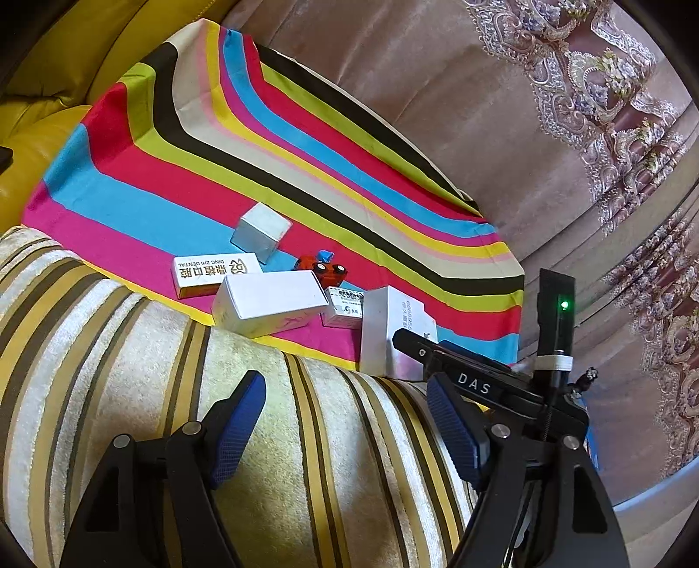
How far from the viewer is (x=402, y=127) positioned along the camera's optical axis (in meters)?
0.566

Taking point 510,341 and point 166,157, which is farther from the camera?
point 510,341

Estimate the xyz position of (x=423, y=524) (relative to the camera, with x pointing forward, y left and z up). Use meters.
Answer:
(0.103, -0.042, -0.118)

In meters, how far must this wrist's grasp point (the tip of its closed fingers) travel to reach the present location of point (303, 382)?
0.033

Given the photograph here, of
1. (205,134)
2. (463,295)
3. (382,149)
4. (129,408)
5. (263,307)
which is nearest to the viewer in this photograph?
(129,408)

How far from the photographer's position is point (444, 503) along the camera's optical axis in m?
0.121

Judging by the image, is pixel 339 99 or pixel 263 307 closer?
pixel 263 307

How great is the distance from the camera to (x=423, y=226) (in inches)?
24.71

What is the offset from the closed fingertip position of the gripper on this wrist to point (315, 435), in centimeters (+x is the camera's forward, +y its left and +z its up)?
(-0.9, 1.4, -3.1)

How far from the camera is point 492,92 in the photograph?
17.09 inches

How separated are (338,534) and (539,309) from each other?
0.555ft

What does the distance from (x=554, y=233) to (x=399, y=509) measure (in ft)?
2.576

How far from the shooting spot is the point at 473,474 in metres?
0.061

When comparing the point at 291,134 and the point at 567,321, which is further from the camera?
the point at 291,134

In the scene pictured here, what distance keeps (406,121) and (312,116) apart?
0.765 feet

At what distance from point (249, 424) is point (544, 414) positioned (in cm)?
15.8

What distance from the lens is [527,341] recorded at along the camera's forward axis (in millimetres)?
997

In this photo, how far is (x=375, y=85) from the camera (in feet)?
1.548

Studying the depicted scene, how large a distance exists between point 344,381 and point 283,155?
398 mm

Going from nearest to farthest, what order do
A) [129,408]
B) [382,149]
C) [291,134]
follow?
[129,408]
[291,134]
[382,149]

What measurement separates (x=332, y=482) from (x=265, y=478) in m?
0.032

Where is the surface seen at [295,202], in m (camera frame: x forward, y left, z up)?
(0.347, 0.066, 0.136)

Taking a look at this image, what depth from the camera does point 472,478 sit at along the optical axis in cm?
6.1

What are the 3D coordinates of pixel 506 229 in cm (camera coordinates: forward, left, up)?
(68.0, -48.1, 21.7)

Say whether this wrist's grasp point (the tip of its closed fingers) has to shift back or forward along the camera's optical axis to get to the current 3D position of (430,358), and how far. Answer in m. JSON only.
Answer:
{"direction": "forward", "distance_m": 0.052}

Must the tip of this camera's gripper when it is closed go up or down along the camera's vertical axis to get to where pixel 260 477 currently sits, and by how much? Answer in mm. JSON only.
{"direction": "down", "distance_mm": 36}

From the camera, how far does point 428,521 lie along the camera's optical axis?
0.106 m
